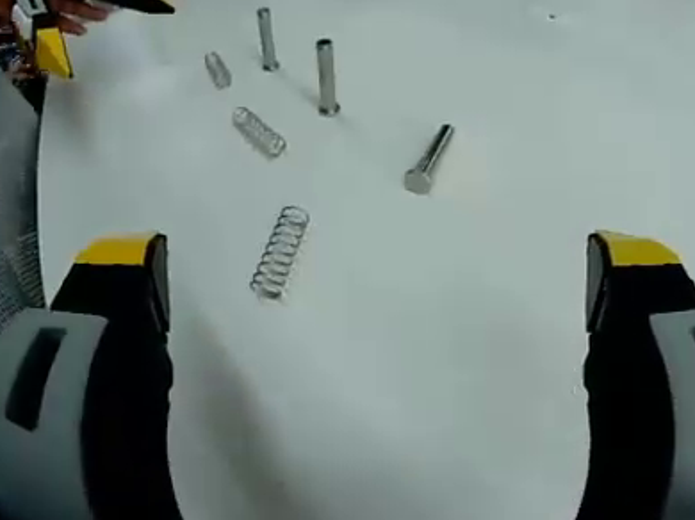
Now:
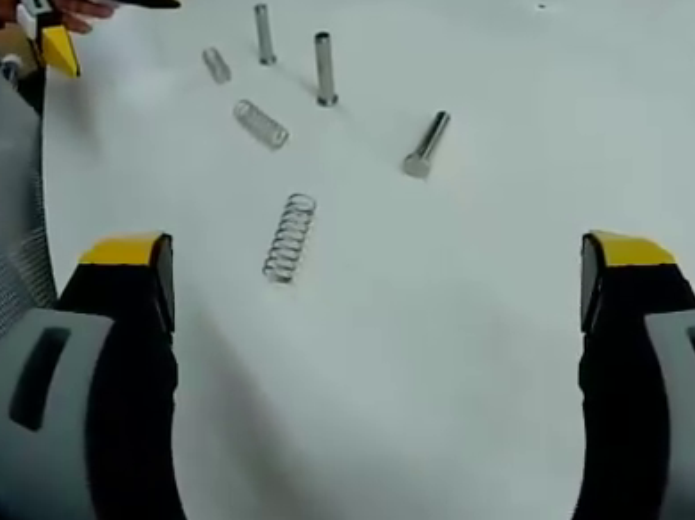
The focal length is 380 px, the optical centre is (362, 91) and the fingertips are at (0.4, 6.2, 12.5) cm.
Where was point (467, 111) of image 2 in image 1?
[473, 122]
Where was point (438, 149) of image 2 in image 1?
[441, 164]
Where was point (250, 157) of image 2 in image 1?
[246, 165]
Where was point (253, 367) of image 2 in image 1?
[248, 372]
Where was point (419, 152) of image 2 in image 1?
[421, 166]
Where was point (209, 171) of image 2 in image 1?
[204, 178]
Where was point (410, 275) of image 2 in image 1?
[407, 294]
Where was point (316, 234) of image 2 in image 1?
[308, 248]
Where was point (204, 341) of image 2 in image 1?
[198, 345]
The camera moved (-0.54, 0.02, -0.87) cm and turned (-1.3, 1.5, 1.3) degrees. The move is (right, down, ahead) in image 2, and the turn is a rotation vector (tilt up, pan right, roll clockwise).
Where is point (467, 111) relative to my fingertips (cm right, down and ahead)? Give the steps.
In image 1: (473, 122)
Lens distortion: small
Without the rotation = (473, 122) rotated by (1.3, -1.5, -1.3) degrees = (463, 111)
Shift in x = 463 - 467 = -4 px, too small to triangulate
Estimated depth ≈ 32.0 cm
Right of the camera ≈ 9.1 cm
Down from the camera ≈ 1.7 cm
From the fingertips = (right, down, depth) - fingertips = (9.1, 1.7, 32.0) - (0.4, 6.2, 12.5) = (8.7, -4.5, 19.5) cm
Between the fingers? no
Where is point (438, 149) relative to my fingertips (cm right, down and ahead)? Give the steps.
In image 1: (441, 164)
Lens distortion: small
Without the rotation = (441, 164) rotated by (1.3, -1.5, -1.3) degrees = (432, 153)
Shift in x = 432 - 438 = -6 px, too small to triangulate
Estimated depth ≈ 27.6 cm
Right of the camera = (x - centre x) × depth / focal length = (438 - 362) × 27.6 / 380 = 5.5 cm
Down from the camera = (y - centre y) × depth / focal length = (149 - 91) × 27.6 / 380 = 4.2 cm
From the fingertips = (right, down, depth) - fingertips = (5.5, 4.2, 27.6) - (0.4, 6.2, 12.5) = (5.1, -2.0, 15.1) cm
Between the fingers? no
